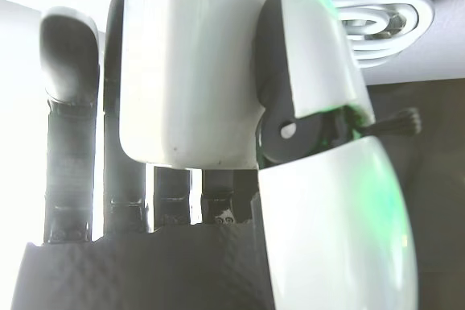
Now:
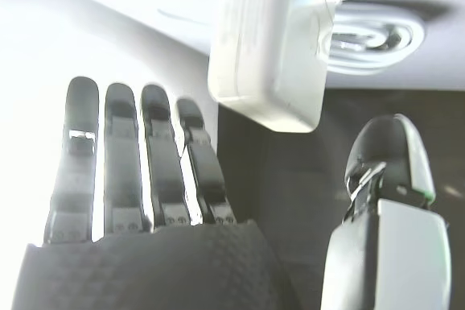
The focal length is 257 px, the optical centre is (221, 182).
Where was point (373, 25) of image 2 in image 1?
[372, 9]
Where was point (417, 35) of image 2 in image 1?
[424, 16]
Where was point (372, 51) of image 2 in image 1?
[373, 40]
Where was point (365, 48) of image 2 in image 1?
[365, 37]
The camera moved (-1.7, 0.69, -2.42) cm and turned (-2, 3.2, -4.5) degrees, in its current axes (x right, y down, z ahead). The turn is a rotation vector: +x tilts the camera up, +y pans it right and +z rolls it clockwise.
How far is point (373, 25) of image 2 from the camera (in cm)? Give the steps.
In image 1: (372, 9)
Lens distortion: too large to triangulate
Depth by eye ~ 21.1 cm
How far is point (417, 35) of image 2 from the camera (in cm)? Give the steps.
In image 1: (424, 16)
Lens distortion: too large to triangulate
Depth by eye ~ 21.8 cm
